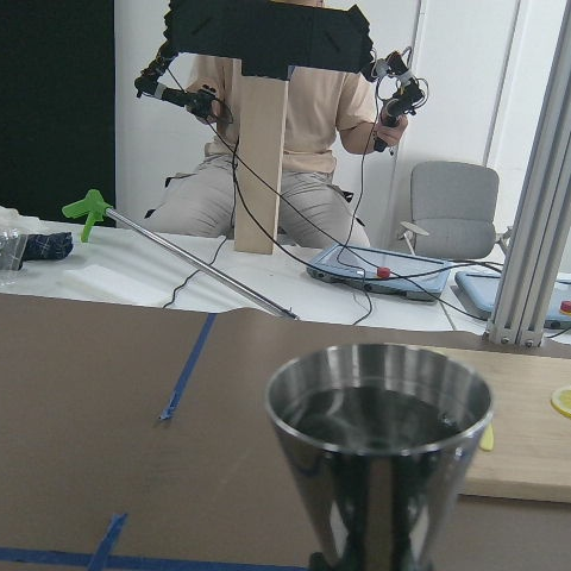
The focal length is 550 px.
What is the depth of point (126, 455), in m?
0.448
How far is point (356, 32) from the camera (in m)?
1.161
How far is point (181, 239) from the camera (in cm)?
134.9
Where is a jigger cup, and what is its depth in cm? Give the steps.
Location: (362, 482)
Opposite edges: (286, 457), (471, 457)
Size in the image = 471 − 286 = 185 px
Real size ≈ 6.4 cm
Distance = focal length × real size / size in the image = 550 × 6.4 / 185 = 19.0 cm
